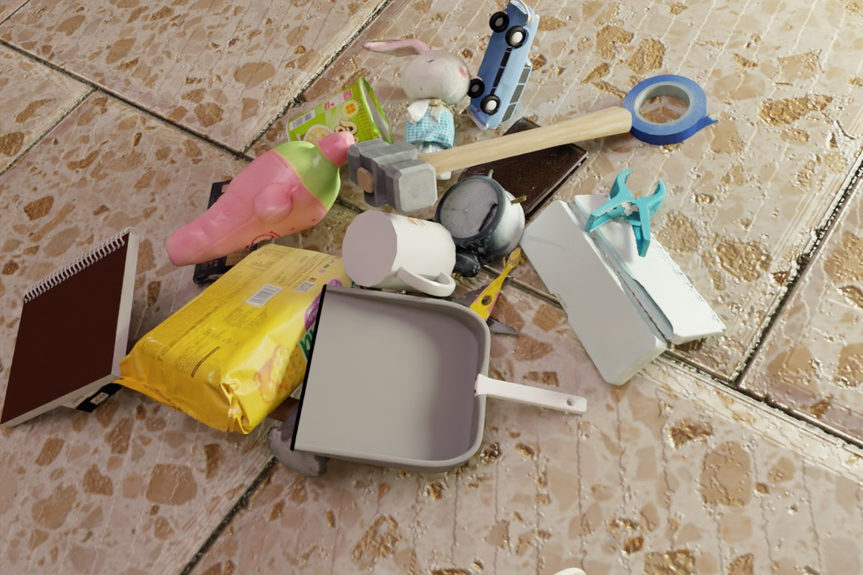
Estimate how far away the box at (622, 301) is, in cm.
80.3
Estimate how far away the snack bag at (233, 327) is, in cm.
80.9
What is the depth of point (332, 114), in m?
0.939
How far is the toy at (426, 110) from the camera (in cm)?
94.8
